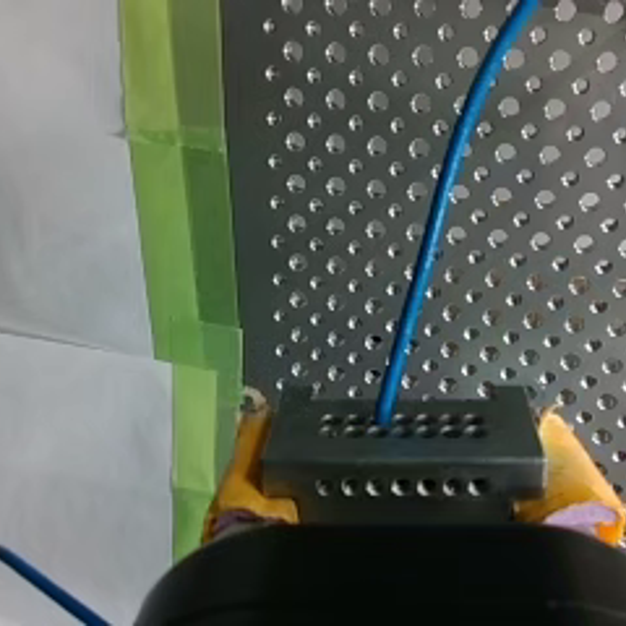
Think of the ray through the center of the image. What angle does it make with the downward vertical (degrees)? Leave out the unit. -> 26
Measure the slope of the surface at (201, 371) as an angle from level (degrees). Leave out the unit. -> 1
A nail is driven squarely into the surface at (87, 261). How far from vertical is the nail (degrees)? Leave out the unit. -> 1
